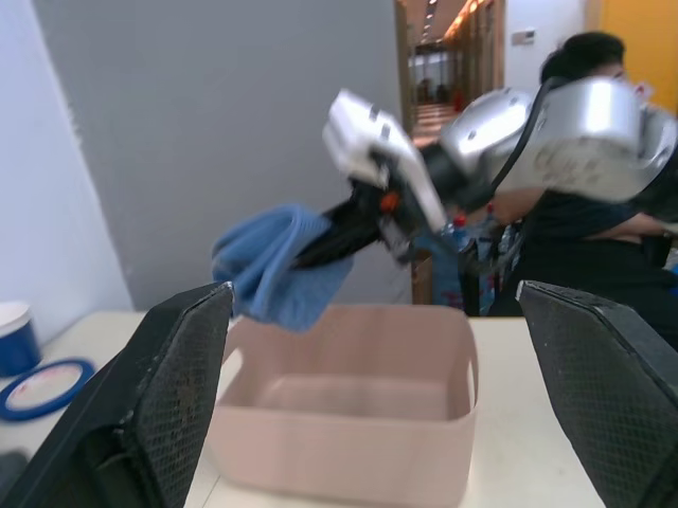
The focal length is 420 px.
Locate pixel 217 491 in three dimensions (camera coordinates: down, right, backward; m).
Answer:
(0.226, -0.115, -0.390)

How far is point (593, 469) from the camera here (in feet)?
0.242

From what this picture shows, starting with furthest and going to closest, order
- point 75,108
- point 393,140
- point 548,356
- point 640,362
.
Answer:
point 75,108 → point 393,140 → point 548,356 → point 640,362

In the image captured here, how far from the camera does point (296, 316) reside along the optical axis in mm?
289

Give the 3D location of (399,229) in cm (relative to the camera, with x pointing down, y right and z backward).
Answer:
(-1.6, 4.1, -28.2)

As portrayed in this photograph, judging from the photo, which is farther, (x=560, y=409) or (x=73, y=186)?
(x=73, y=186)

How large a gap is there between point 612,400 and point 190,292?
0.082 metres

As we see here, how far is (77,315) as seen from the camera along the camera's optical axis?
0.833 meters

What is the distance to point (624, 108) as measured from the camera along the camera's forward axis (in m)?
0.261

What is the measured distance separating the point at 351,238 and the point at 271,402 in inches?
11.79

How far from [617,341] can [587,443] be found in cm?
2.2

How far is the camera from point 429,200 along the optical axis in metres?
0.262

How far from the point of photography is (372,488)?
0.335m

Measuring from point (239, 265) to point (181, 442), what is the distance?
0.197 meters

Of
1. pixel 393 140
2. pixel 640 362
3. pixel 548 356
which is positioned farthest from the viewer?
pixel 393 140

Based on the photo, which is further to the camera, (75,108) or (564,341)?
(75,108)

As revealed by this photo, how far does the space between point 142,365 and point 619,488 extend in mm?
79

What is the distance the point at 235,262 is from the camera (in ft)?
0.852

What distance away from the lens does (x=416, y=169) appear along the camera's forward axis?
0.826 ft

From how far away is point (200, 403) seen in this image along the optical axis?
0.078 m

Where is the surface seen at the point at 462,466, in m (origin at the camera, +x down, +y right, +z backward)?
(0.166, 0.095, -0.320)

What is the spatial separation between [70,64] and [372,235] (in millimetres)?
758

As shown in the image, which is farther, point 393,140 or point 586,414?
point 393,140
